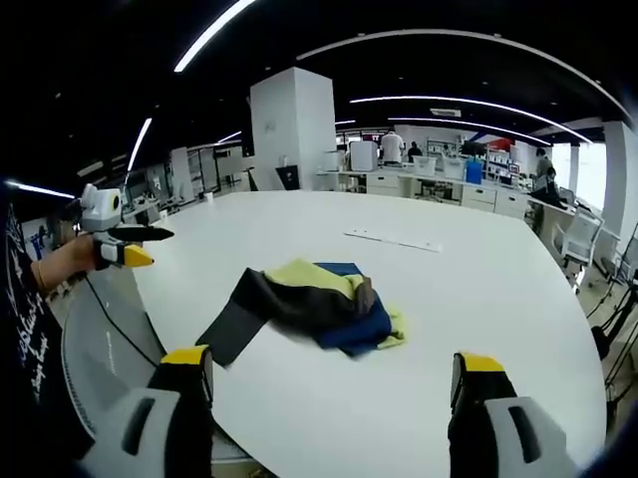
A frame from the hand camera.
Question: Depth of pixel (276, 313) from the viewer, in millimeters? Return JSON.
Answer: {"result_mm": 320}

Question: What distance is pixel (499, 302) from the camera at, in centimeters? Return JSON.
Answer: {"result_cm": 31}

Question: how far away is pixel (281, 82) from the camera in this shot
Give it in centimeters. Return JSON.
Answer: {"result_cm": 226}

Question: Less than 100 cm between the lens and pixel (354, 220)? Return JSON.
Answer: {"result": true}

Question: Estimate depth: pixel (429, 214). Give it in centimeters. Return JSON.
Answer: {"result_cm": 80}

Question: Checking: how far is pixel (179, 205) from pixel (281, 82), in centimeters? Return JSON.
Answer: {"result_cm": 424}

